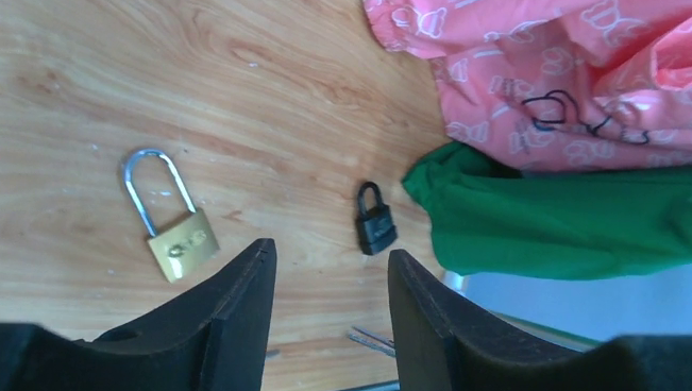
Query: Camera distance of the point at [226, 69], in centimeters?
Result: 42.9 cm
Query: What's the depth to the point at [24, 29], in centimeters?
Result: 31.1 cm
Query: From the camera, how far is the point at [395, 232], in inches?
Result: 23.9 in
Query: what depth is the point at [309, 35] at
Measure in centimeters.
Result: 49.7 cm
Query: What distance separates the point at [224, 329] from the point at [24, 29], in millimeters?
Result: 338 mm
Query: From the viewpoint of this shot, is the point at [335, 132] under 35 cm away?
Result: no
